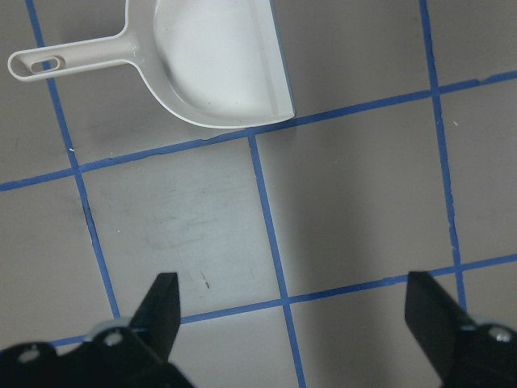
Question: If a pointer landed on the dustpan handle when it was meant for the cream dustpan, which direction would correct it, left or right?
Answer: right

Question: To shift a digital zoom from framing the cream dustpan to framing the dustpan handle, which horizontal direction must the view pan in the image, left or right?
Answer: left

